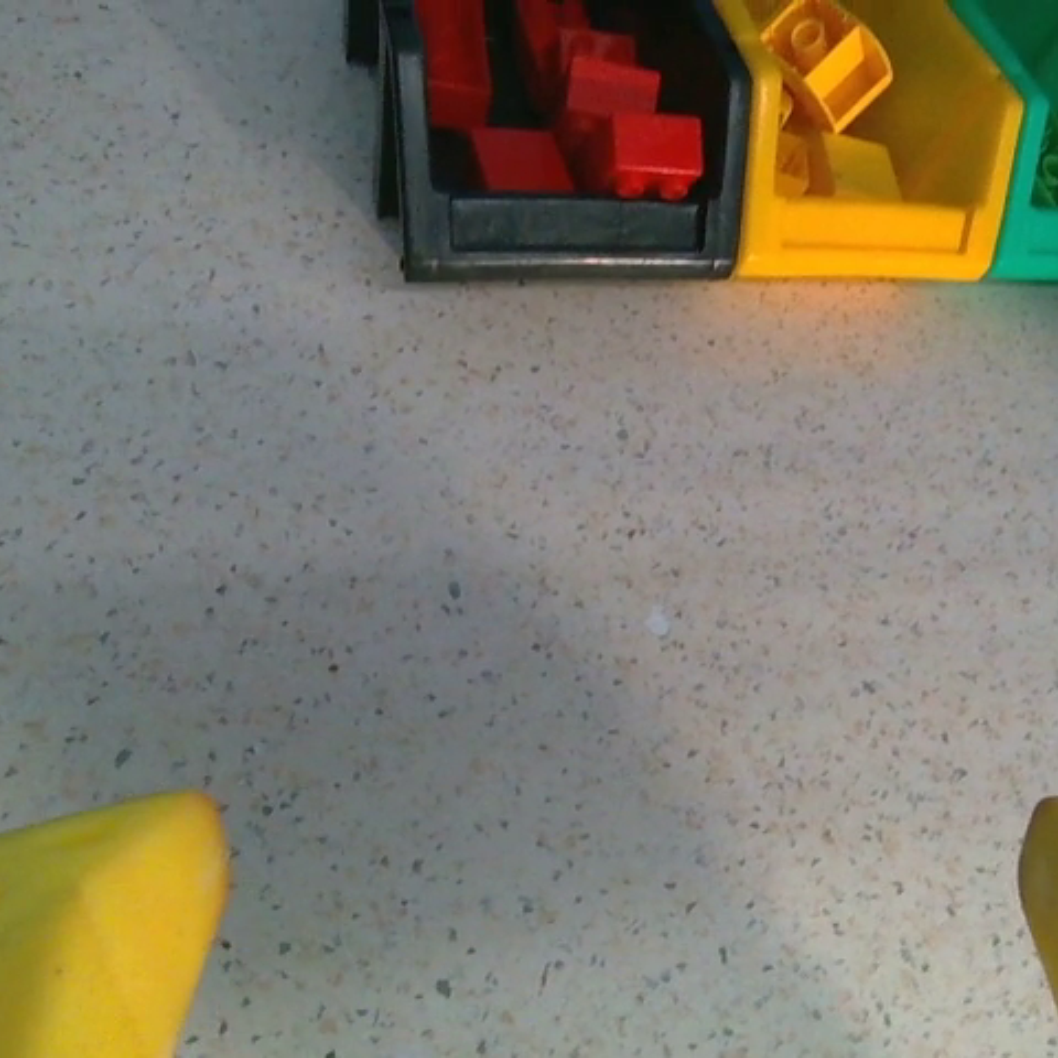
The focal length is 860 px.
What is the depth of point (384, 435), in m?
0.28
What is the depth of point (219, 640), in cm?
23.0
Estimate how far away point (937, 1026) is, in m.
0.23
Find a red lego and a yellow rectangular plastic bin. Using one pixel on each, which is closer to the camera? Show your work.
Red lego: pixel (516, 159), depth ~ 30.4 cm
Yellow rectangular plastic bin: pixel (948, 111), depth ~ 35.4 cm
Compare the depths: 30.4 < 35.4
Closer to the camera: red lego
